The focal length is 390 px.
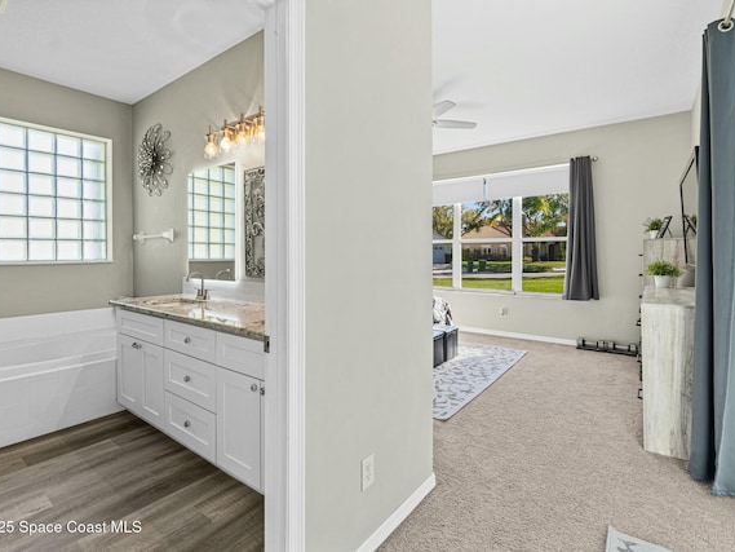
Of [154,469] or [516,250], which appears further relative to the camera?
[516,250]

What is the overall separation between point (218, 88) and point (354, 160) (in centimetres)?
233

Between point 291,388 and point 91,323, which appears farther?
point 91,323

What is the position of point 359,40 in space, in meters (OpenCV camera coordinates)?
(-0.03, -0.88, 1.47)

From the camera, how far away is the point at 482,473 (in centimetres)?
208

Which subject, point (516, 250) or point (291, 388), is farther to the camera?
point (516, 250)

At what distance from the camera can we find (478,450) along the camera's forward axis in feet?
7.66

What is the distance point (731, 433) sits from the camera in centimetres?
181

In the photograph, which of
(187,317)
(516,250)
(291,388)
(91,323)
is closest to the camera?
(291,388)

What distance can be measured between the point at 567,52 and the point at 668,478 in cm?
300

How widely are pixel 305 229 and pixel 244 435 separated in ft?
3.79

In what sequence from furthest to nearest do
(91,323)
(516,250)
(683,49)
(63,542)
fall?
1. (516,250)
2. (91,323)
3. (683,49)
4. (63,542)

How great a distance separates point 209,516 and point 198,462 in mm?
535

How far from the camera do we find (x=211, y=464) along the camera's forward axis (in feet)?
7.41

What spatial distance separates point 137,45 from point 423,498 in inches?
145

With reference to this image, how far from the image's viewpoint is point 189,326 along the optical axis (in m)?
2.20

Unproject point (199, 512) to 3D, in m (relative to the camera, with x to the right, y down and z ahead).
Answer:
(-0.78, 1.10, 1.84)

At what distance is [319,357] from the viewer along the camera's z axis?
132cm

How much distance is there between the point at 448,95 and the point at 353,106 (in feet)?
9.40

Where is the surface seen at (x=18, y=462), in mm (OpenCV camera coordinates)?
(-2018, 1079, 2336)

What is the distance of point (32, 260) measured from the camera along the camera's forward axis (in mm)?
3601

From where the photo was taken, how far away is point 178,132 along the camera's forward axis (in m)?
3.60

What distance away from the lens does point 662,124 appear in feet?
14.1
